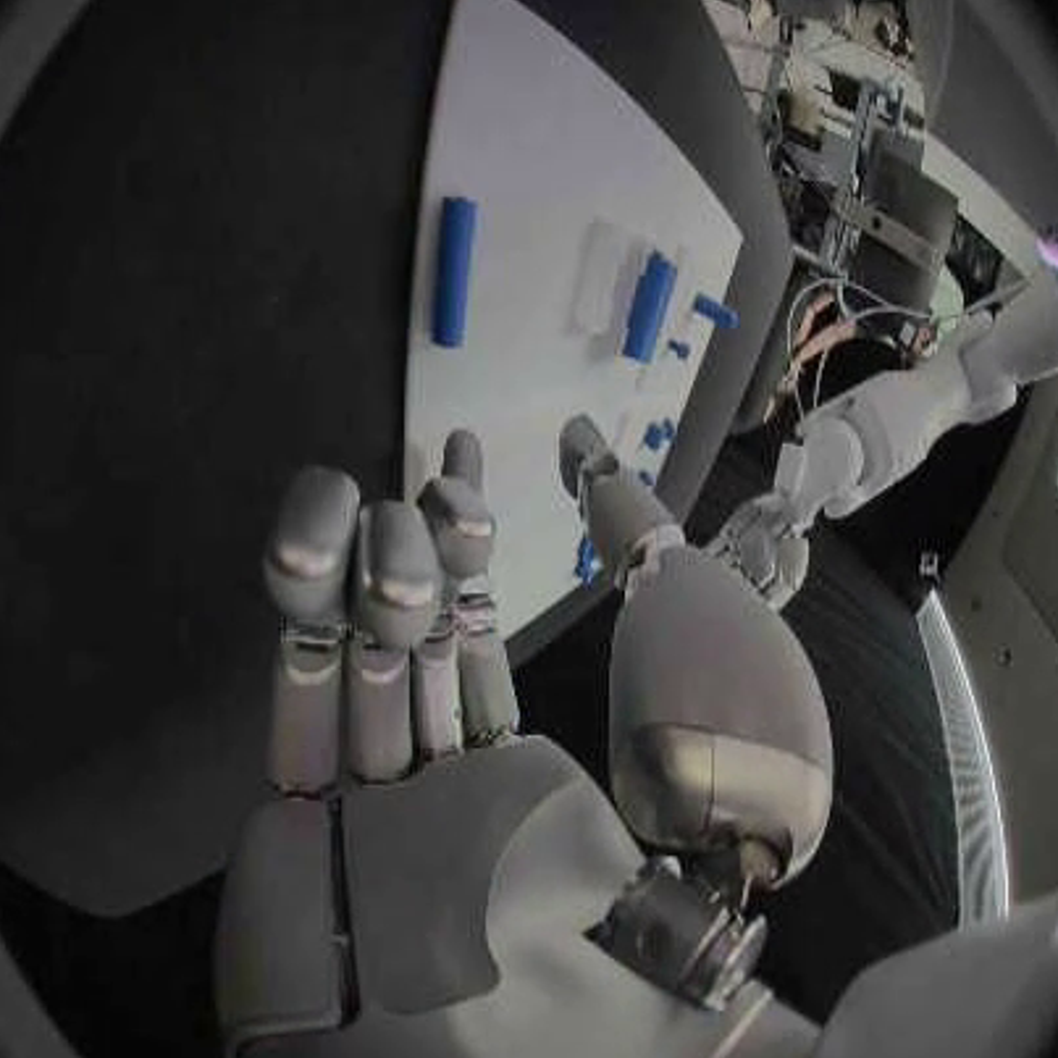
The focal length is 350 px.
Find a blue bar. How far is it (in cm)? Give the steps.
Location: (455, 271)
Endpoints: (445, 347), (460, 199)
Span in pixels = √((460 - 445)² + (347 - 199)²) = 149 px
Physical span ≈ 4.9 cm
Distance from the camera = focal length × physical span / span in pixels = 350 × 4.9 / 149 = 11.5 cm
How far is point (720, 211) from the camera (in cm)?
25.4
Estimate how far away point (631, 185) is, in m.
0.175
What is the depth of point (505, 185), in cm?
13.2
